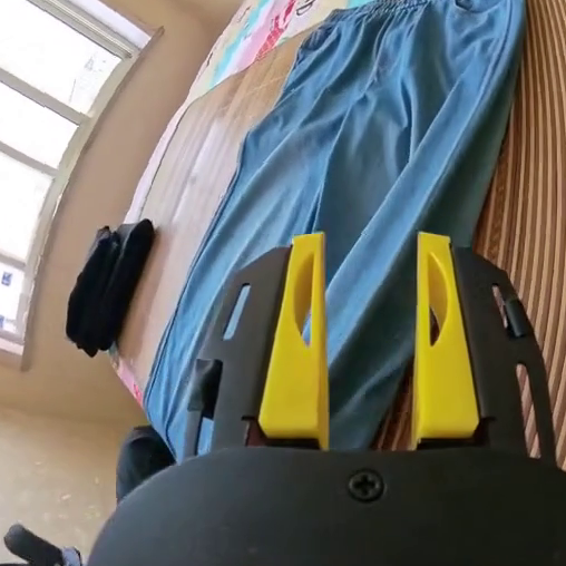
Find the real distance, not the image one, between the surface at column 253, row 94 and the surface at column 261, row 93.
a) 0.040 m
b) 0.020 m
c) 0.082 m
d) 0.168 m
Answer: a) 0.040 m
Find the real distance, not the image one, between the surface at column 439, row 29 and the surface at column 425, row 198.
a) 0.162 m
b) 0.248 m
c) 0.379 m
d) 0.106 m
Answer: b) 0.248 m
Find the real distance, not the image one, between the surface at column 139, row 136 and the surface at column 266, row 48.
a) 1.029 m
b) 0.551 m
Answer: a) 1.029 m
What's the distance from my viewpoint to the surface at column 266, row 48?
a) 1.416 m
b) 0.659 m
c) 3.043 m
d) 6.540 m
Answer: b) 0.659 m
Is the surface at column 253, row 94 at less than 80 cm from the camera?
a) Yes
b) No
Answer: a) Yes
